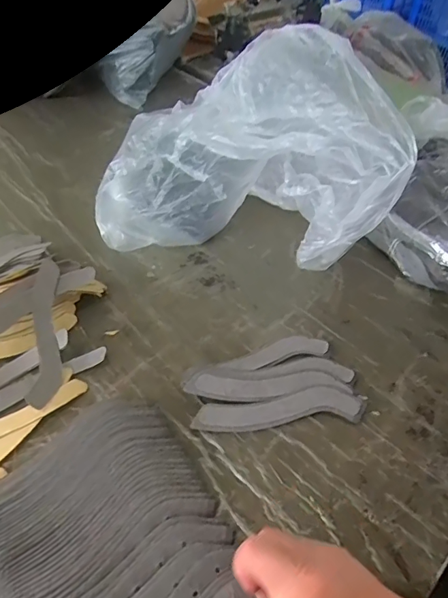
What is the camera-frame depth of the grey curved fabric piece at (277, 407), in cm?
44.1
